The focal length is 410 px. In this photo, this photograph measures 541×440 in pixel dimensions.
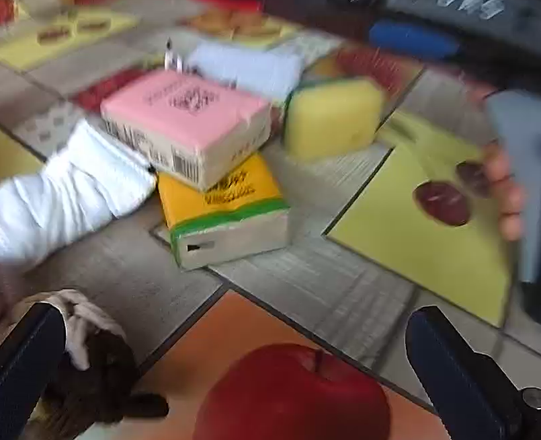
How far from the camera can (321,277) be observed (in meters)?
0.189

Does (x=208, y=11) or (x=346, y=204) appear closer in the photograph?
(x=346, y=204)

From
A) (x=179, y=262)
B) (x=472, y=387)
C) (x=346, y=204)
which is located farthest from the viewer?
(x=346, y=204)

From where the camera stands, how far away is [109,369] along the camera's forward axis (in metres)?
0.130

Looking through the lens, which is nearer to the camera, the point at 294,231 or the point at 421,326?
the point at 421,326

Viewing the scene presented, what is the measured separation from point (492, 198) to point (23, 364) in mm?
269

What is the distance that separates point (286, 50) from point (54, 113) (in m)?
0.217

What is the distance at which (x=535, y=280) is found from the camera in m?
0.163

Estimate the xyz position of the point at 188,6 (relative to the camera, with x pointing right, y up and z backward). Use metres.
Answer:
(-0.097, 0.260, -0.452)

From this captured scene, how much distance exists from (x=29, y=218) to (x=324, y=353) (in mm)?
138

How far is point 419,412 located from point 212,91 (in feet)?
0.555

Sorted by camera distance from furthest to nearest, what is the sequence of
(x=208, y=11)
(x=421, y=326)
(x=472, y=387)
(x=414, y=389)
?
1. (x=208, y=11)
2. (x=414, y=389)
3. (x=421, y=326)
4. (x=472, y=387)

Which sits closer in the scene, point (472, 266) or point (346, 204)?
point (472, 266)

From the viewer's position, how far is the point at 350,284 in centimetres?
18.7

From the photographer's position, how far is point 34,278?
16.7 centimetres

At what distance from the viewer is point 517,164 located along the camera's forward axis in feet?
0.524

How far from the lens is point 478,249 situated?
212 millimetres

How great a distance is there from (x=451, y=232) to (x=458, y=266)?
25mm

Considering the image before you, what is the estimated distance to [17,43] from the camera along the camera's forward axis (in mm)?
358

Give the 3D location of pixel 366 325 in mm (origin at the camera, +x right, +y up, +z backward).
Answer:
(42, -45, -172)

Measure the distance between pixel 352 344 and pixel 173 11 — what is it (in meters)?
0.429

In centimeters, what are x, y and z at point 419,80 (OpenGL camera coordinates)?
(14.2, 12.9, -35.8)

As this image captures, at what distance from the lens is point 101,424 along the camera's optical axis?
0.126 meters
